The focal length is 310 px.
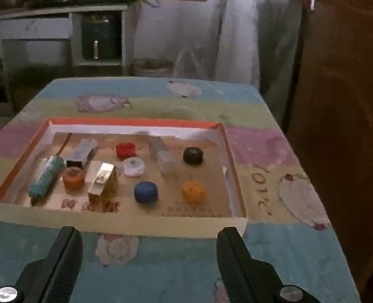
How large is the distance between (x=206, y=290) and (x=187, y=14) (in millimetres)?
2102

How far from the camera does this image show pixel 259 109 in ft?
2.180

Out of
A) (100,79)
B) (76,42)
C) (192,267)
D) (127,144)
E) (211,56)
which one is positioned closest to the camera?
(192,267)

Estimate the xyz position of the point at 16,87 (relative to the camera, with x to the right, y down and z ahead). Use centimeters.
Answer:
(-116.6, -45.2, 188.5)

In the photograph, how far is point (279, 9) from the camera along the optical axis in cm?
165.1

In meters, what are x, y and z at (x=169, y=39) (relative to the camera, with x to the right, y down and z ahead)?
(-0.110, -0.810, 2.147)

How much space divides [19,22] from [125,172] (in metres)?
1.696

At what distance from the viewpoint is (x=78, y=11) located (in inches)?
64.69

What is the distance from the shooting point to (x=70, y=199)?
37.5 cm

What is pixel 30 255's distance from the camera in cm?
29.2

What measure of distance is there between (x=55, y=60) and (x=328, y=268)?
213.3cm

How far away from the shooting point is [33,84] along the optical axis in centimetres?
191.5

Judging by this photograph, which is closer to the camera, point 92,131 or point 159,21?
point 92,131

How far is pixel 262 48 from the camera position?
1.796 m

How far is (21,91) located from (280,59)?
1664mm

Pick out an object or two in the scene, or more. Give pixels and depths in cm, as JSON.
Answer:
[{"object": "shallow cardboard tray", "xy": [117, 222], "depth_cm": 32.2}, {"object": "gold box", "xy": [103, 188], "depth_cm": 37.2}, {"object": "teal tube", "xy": [45, 179], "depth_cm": 38.3}]

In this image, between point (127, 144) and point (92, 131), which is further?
point (92, 131)

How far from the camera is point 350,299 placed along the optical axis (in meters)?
0.274
